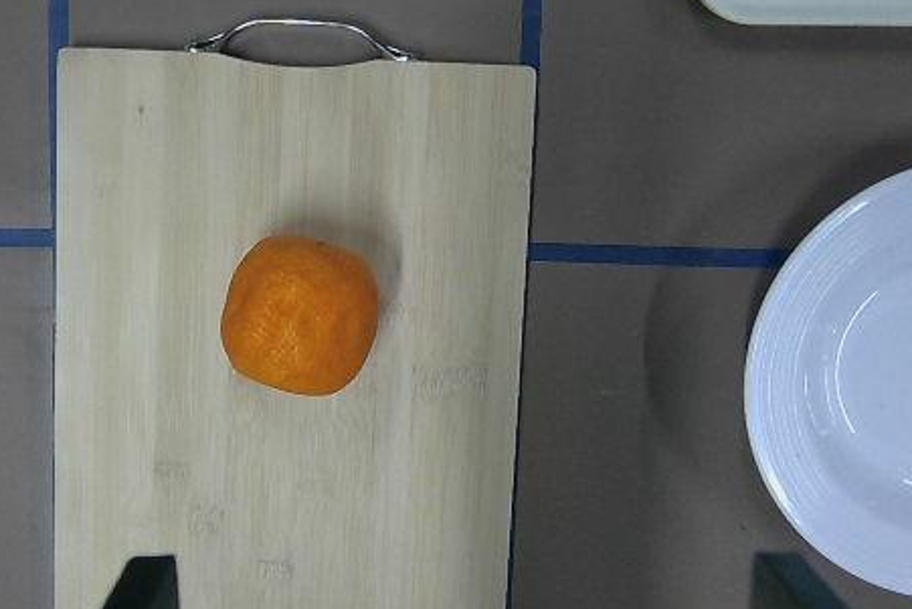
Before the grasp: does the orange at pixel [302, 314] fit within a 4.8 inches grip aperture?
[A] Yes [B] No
[A]
